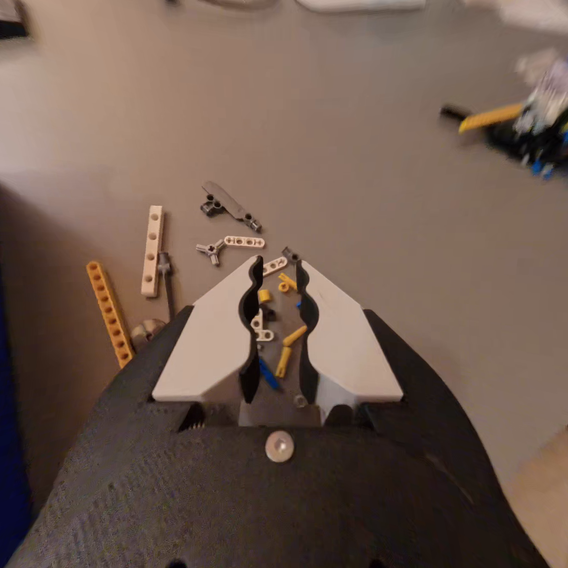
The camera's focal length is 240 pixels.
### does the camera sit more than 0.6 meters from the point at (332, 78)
No.

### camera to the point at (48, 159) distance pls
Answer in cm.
18.4 centimeters.

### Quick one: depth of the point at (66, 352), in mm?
149 millimeters.

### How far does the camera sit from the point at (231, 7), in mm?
274 millimeters.

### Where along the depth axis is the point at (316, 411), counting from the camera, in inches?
6.5 inches.

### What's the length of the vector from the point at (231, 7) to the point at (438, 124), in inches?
10.9 inches.

